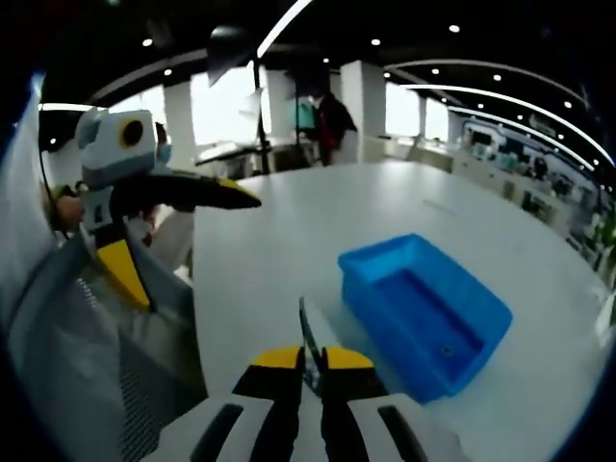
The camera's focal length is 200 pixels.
(1) From this vantage point, how far off is the surface at (365, 81)? Use a full sentence.
Solution: Relative to the camera, the surface at (365, 81) sits at a depth of 2.78 m.
(2) How much distance separates the camera from the surface at (408, 344)? Use a full sentence.
Solution: In this image, the depth of the surface at (408, 344) is roughly 0.13 m.
(3) How far does the camera sit from the surface at (308, 217)? Use a full sentence.
Solution: The z-distance from the camera to the surface at (308, 217) is 0.41 m.
(4) How much distance separates the camera from the surface at (386, 96)? Use a full sentence.
Solution: In this image, the depth of the surface at (386, 96) is roughly 3.08 m.
(5) The surface at (460, 290) closer than the surface at (185, 165)? True or false?
Solution: true
(6) What is the depth value of the surface at (173, 160)? Use a full sentence.
Solution: Judging by eye, the surface at (173, 160) is 3.08 m from the camera.
(7) Using depth, how far is the surface at (308, 217) from the surface at (408, 344)? Use a full sentence.
Solution: Measured point to point, the surface at (308, 217) and the surface at (408, 344) are 0.32 m apart.
(8) Q: distance between the surface at (386, 96) and the surface at (185, 165)? Use a full sentence.
Solution: The distance separating the surface at (386, 96) and the surface at (185, 165) is roughly 4.23 m.
